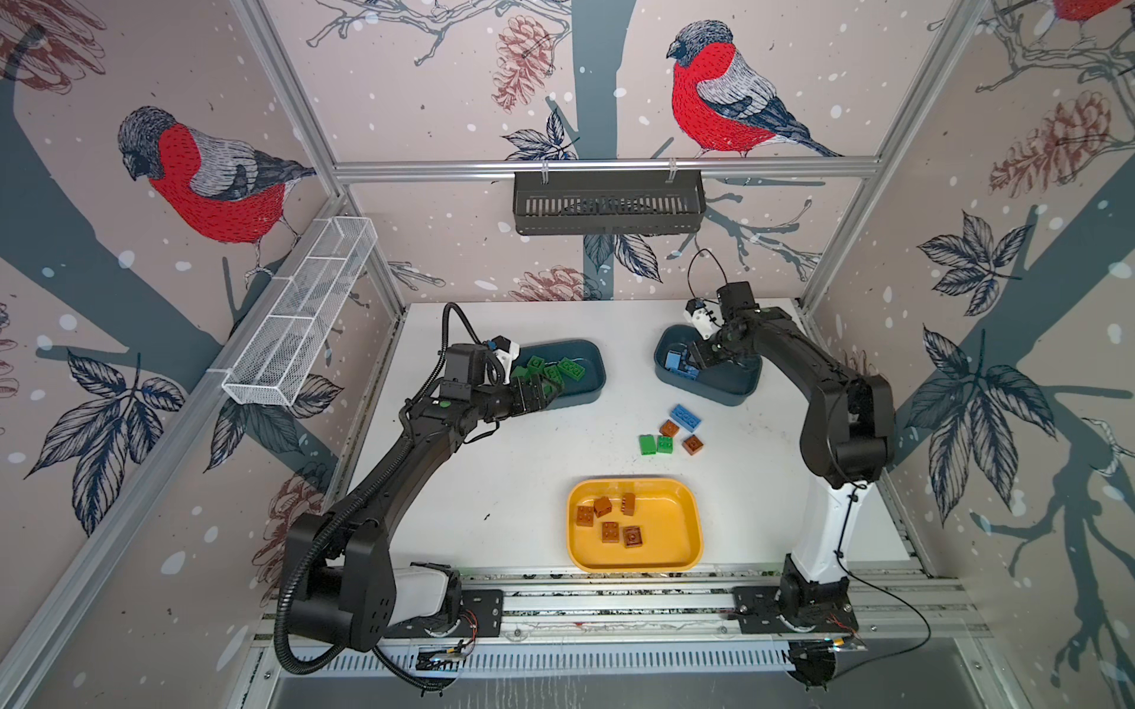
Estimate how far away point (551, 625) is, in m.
0.733
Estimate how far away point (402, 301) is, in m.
1.280
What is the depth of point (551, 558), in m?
0.813
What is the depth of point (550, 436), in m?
0.992
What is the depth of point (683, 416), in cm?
98.1
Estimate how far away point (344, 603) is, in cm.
41.0
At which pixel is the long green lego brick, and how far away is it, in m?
(568, 366), 1.086 m
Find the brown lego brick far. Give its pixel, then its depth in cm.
(691, 444), 94.6 cm
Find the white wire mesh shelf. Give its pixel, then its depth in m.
(296, 312), 0.800 m
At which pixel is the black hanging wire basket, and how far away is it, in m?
(545, 201), 0.977 m
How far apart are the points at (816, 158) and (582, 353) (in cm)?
69.3
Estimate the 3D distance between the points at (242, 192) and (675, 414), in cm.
94.5
